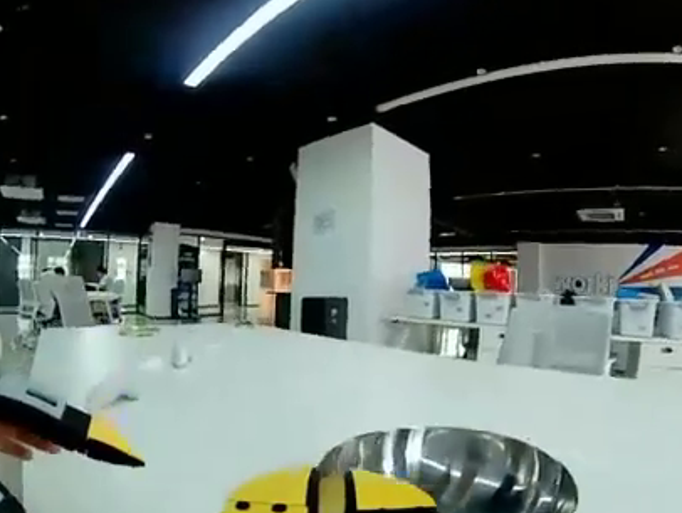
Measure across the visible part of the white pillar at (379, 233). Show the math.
Real size ≈ 142.4 cm
Edges: (295, 231), (429, 235)
Size in pixels = √((429 - 295)² + (235 - 231)²) = 134 px
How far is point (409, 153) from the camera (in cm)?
347.2
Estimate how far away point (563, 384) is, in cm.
77.4
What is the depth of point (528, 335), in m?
1.24
